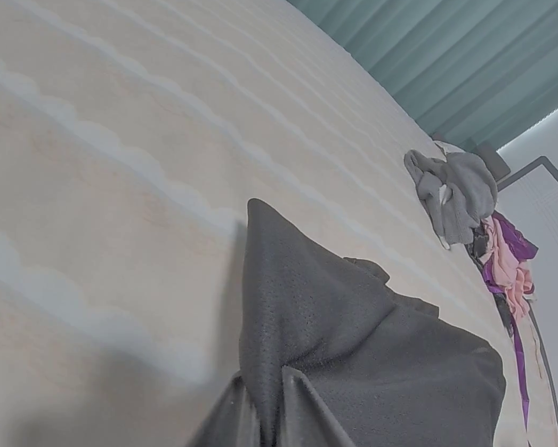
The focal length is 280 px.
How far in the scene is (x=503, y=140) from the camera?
57.59 inches

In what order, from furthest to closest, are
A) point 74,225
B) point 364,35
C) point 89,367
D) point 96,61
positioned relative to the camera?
point 364,35
point 96,61
point 74,225
point 89,367

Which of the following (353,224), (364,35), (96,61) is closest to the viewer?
(96,61)

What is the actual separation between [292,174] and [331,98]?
0.879 ft

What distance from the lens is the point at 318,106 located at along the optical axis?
1.165ft

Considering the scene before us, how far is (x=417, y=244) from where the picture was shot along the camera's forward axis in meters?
0.33

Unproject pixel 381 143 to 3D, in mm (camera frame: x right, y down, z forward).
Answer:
(181, -143, 468)

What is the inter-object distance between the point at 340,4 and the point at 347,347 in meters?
1.58

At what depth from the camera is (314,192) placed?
8.92 inches

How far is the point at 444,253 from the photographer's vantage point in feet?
1.29

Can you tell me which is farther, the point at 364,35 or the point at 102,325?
the point at 364,35

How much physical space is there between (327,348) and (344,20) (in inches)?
62.06

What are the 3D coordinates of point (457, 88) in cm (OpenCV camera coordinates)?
(101.0, -76.9, 132.7)

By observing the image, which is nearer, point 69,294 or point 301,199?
point 69,294

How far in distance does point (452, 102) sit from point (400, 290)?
5.407ft

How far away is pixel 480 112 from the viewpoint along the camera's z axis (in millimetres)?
1388

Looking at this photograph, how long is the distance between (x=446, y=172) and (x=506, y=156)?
1.45m

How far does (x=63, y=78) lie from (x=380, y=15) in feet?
5.10

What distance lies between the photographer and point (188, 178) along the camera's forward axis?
15.0 centimetres

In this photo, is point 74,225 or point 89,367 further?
point 74,225

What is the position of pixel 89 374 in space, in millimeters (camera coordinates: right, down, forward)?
(-64, 51, 75)

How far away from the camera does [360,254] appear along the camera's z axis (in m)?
0.22

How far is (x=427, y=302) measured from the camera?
0.26m
